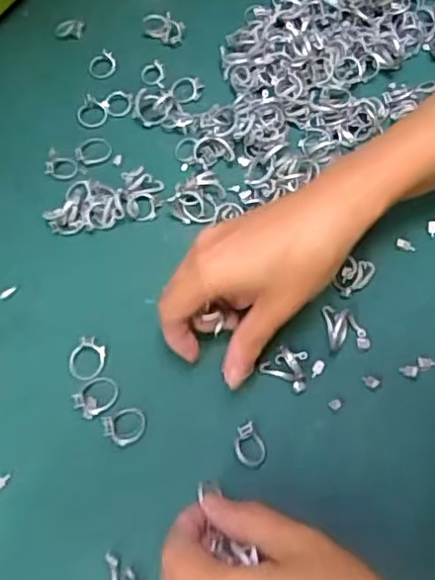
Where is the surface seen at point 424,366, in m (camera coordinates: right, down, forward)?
(0.121, 0.044, 0.361)

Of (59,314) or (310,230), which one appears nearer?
(310,230)

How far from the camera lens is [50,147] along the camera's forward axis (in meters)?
0.472

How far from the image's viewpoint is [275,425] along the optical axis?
0.365 meters

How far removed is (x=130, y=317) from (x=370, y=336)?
0.151 metres

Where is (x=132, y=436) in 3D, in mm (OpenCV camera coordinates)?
(-45, 78, 376)

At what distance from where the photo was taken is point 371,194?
31.0cm

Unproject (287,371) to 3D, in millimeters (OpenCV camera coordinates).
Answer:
(42, 46, 374)

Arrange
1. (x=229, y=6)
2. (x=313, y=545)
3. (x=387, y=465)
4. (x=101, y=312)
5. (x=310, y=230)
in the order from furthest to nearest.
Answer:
(x=229, y=6) → (x=101, y=312) → (x=387, y=465) → (x=310, y=230) → (x=313, y=545)

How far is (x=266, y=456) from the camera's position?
0.358 m

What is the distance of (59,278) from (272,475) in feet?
0.615

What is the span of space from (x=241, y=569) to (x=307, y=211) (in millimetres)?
158

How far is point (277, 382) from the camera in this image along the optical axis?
374 mm

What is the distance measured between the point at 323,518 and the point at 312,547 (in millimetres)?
65

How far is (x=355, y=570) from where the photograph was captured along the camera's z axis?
0.270 m

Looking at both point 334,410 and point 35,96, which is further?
point 35,96

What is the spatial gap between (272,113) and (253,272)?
166 mm

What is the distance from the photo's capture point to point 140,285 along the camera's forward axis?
1.367ft

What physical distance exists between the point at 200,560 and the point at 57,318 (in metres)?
0.191

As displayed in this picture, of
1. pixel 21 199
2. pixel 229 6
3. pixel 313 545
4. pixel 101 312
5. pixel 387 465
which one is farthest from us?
pixel 229 6

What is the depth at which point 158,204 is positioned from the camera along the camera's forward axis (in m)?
0.435

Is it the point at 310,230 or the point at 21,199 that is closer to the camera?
the point at 310,230

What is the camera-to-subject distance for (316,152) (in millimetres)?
428
